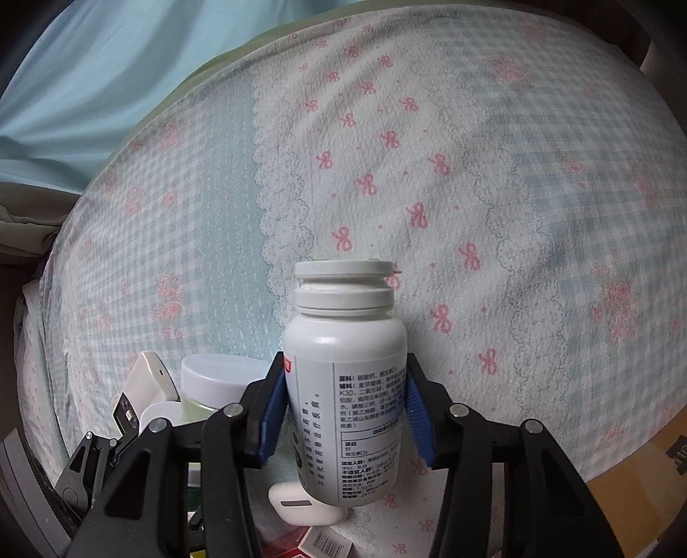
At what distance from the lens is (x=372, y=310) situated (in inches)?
3.52

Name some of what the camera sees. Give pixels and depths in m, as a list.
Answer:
- white pill bottle (344, 378): 0.082 m

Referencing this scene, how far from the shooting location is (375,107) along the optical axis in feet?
0.521

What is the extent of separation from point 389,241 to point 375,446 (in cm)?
11.0

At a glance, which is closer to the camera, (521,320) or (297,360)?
(297,360)

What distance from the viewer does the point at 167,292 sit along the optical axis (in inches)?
7.93

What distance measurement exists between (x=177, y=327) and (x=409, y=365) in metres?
0.194

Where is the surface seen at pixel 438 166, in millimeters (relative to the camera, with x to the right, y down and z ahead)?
(60, -80, 145)

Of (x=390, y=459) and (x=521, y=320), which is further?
(x=521, y=320)

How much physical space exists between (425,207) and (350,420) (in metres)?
0.123

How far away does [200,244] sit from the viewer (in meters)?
0.193

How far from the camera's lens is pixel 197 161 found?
0.205m

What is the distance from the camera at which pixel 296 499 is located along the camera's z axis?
0.467ft

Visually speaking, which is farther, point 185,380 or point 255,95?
point 255,95

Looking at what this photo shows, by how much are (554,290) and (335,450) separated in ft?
0.482

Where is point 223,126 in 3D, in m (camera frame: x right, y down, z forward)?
(-0.117, -0.162, 0.199)

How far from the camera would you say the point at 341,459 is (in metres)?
0.084

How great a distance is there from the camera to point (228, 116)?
0.650 ft
